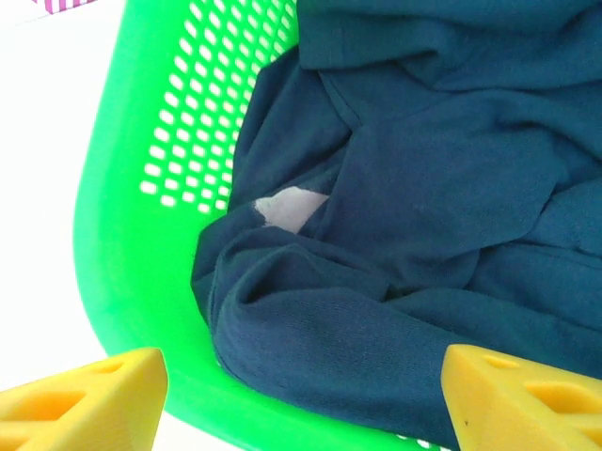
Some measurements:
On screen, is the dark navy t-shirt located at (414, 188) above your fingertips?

yes

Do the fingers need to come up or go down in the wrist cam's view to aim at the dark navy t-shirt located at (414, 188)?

up

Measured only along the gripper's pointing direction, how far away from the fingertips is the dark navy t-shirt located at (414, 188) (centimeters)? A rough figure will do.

9 centimeters

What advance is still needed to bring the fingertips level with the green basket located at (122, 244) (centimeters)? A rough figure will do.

5 centimeters

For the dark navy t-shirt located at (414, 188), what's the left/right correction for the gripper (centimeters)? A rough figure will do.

5 centimeters to the right

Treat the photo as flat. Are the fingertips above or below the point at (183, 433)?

above

